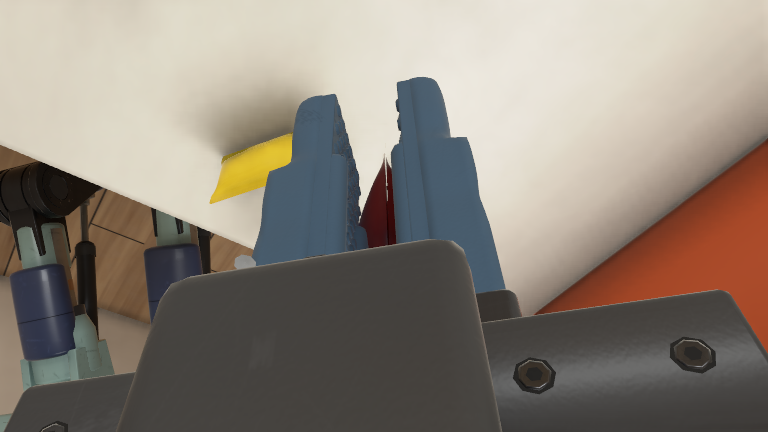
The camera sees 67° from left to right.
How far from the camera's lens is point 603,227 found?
0.408 meters

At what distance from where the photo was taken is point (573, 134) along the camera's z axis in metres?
0.355

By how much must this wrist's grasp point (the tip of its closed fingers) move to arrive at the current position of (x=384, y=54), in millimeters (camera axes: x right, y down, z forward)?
(2, -65, 159)

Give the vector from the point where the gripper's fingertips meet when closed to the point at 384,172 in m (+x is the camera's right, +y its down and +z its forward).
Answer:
(0.002, 0.011, -0.007)

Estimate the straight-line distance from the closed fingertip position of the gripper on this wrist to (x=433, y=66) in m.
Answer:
0.178

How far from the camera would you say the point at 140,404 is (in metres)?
0.049

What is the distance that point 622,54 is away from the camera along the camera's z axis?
0.321 m

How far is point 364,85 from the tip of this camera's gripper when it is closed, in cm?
17.9

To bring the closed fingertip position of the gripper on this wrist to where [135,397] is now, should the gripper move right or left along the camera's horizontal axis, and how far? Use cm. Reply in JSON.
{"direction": "left", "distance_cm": 1.9}

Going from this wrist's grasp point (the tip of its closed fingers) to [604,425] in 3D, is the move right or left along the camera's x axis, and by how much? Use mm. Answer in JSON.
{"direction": "right", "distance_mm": 25}

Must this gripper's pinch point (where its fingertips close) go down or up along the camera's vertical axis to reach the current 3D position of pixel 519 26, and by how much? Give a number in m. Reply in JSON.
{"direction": "up", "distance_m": 0.078}

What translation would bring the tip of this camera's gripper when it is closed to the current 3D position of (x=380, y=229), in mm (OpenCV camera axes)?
(1, 26, -20)

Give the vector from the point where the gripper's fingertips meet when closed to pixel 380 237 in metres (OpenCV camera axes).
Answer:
(0.001, 0.028, -0.022)

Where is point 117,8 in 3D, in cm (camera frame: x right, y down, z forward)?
(-13.5, -10.5, 29.5)

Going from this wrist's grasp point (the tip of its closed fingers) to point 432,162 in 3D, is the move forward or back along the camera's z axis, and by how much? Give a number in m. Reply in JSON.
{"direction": "back", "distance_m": 0.040}

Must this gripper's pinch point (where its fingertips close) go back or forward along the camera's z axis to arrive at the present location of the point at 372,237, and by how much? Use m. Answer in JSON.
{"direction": "back", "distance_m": 0.018}

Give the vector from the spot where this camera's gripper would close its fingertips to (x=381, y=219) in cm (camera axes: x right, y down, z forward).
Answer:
(0.1, 2.3, -1.8)
